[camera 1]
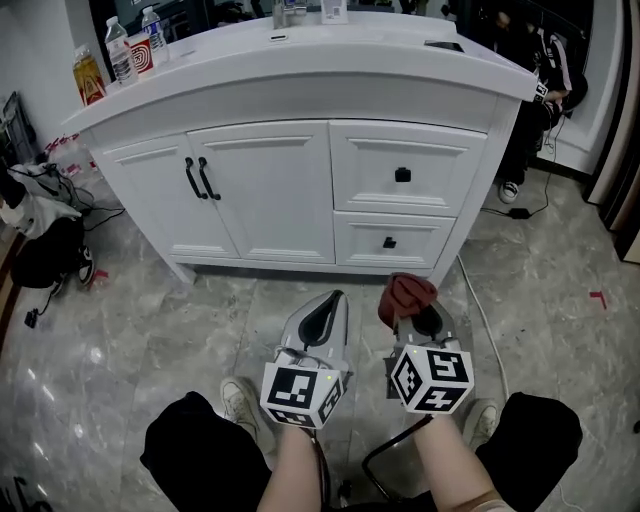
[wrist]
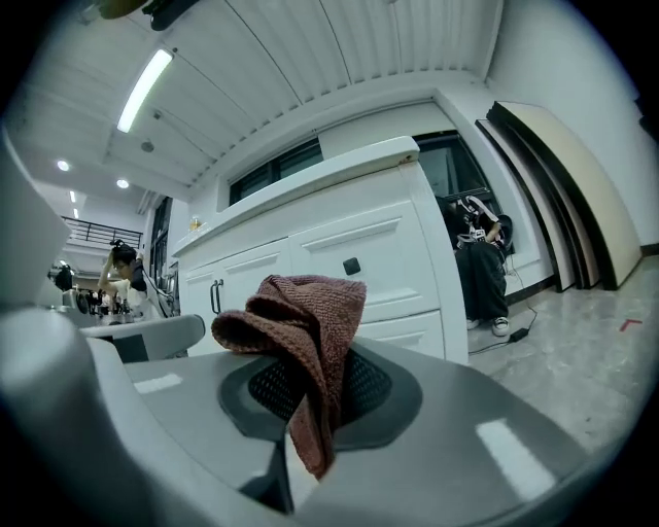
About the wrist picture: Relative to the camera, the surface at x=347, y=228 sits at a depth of 12.6 inches.
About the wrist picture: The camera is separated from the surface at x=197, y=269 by 19.5 inches.
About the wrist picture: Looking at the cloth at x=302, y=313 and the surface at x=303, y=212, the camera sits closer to the cloth at x=302, y=313.
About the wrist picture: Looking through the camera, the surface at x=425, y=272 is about 10.6 inches away.
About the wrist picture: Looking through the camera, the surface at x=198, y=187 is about 92.5 inches away.
